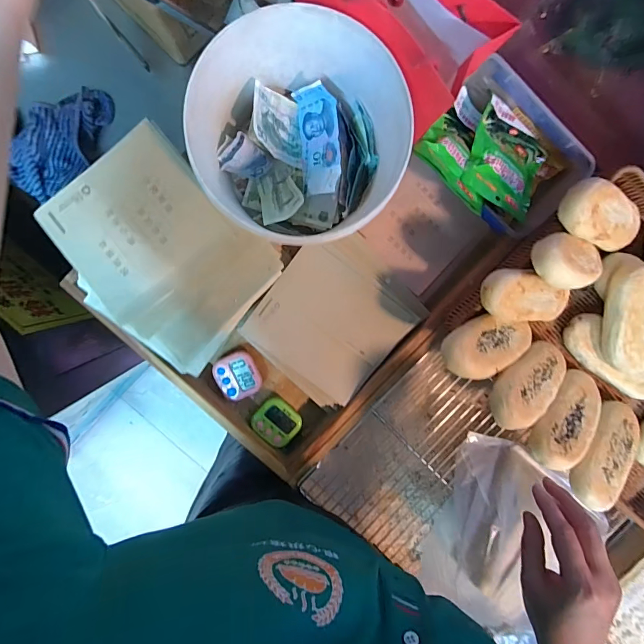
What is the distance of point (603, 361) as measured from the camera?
50.4 cm

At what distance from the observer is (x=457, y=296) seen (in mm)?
538

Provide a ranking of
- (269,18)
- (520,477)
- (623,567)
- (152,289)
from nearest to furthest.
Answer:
1. (269,18)
2. (152,289)
3. (520,477)
4. (623,567)

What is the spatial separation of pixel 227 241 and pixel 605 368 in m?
0.51

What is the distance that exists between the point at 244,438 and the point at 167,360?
0.16 meters

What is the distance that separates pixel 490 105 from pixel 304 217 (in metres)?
0.29

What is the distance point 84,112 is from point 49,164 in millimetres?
86

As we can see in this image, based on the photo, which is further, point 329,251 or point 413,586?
point 329,251

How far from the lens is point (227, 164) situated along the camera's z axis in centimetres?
45.4

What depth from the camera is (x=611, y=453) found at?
491mm

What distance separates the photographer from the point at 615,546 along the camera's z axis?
0.62m

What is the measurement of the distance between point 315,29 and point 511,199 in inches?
12.62

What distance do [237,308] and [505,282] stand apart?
0.31 metres

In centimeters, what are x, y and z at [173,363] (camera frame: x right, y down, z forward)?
(-18.4, 5.0, 48.4)

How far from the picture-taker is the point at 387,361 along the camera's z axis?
544 millimetres

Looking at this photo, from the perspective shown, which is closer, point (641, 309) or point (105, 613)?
point (105, 613)

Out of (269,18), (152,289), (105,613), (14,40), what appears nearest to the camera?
(105,613)

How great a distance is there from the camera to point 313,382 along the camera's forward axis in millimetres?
558

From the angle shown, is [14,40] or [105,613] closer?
[105,613]

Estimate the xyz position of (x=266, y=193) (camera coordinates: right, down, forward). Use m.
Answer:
(-0.075, -0.175, 0.509)

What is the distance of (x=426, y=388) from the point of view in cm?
58.3

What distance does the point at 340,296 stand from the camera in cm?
54.5

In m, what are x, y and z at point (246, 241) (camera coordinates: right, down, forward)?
(-0.091, -0.099, 0.456)
